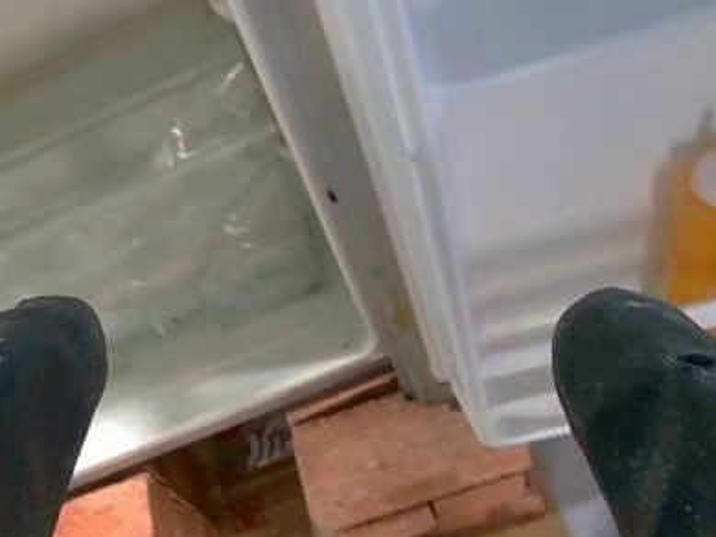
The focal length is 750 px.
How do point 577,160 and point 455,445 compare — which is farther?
point 455,445

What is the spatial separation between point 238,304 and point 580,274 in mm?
335

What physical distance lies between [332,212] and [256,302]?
262 mm

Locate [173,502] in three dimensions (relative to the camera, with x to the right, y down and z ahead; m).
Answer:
(-0.200, 0.256, 0.784)

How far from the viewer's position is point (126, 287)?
67.7 centimetres

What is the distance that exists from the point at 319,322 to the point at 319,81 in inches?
14.35

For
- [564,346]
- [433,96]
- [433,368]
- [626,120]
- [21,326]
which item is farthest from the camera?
[433,368]

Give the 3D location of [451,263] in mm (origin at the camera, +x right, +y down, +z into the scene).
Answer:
(52, -2, 429)

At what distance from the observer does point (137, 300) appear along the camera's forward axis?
694 millimetres

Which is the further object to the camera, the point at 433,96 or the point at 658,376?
the point at 433,96

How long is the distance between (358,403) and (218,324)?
6.42 inches

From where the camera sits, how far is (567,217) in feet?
1.734

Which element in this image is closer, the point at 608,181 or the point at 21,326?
the point at 21,326

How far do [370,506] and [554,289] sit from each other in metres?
0.278

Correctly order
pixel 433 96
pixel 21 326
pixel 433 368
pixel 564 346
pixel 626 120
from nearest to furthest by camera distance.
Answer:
1. pixel 21 326
2. pixel 564 346
3. pixel 433 96
4. pixel 626 120
5. pixel 433 368

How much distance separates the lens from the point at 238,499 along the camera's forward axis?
2.966ft

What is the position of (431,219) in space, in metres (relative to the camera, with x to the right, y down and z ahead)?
(0.038, -0.025, 0.399)

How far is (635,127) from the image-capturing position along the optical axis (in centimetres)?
47.1

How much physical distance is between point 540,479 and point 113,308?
0.508m

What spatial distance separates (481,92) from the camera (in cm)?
33.9

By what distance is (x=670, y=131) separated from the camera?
48.0 centimetres

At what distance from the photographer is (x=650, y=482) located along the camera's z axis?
8.1cm

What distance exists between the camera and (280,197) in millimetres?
652
